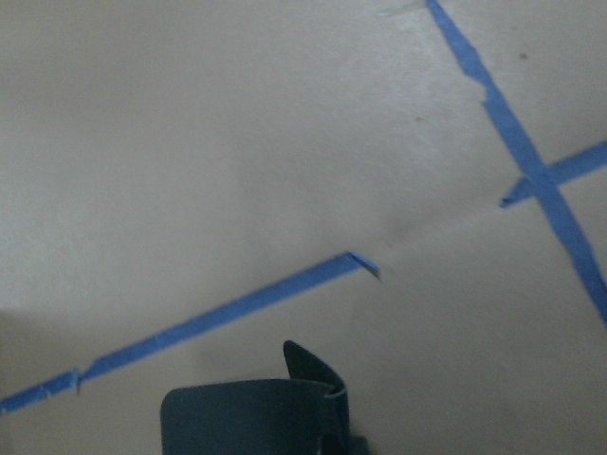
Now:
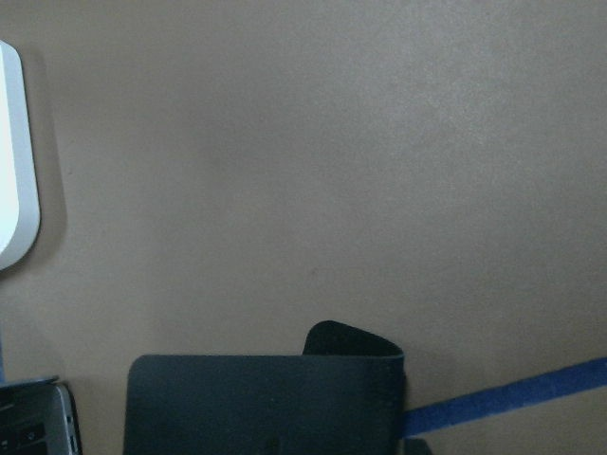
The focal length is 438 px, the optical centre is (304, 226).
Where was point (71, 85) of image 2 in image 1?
[10, 90]
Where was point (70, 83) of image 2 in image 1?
[9, 89]
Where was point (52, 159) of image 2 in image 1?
out of view
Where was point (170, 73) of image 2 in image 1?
[78, 71]
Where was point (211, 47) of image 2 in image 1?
[106, 47]
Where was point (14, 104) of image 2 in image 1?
out of view
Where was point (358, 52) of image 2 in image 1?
[206, 36]
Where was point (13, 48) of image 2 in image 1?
out of view
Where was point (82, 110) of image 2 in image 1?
[17, 108]
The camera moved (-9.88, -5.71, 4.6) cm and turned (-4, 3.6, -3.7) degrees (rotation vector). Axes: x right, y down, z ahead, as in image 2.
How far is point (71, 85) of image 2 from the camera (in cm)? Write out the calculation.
Match in image 1: (10, 90)
Lens distortion: small
Without the rotation = (10, 90) rotated by (4, -3.6, 3.7) degrees = (-29, 27)
Parallax in x = -29 - 71 = -100 px
Pixels from centre = -29 - 304 = -333 px
Depth = (focal length × move right - pixels from centre × move ahead) / parallax = (438 × (-9.88) - (-333) × 4.6) / (-100) = (-4327.44 - (-1531.8)) / (-100) = -2795.64 / (-100) = 28.0 cm
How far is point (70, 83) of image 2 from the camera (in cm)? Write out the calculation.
Match in image 1: (9, 89)
Lens distortion: small
Without the rotation = (9, 89) rotated by (4, -3.6, 3.7) degrees = (-30, 26)
Parallax in x = -30 - 70 = -100 px
Pixels from centre = -30 - 304 = -334 px
Depth = (focal length × move right - pixels from centre × move ahead) / parallax = (438 × (-9.88) - (-334) × 4.6) / (-100) = (-4327.44 - (-1536.4)) / (-100) = -2791.04 / (-100) = 27.9 cm
